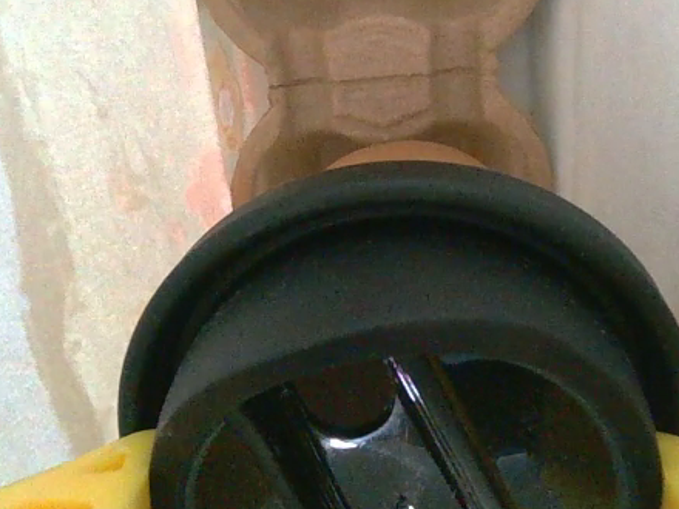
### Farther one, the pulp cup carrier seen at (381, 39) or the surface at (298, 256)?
the pulp cup carrier seen at (381, 39)

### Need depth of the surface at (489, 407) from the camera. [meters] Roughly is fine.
around 0.07 m

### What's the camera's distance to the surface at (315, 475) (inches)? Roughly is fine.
around 3 in

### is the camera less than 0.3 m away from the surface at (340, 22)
yes

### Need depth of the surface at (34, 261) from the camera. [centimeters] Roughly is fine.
around 12 cm

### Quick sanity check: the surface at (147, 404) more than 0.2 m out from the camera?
no

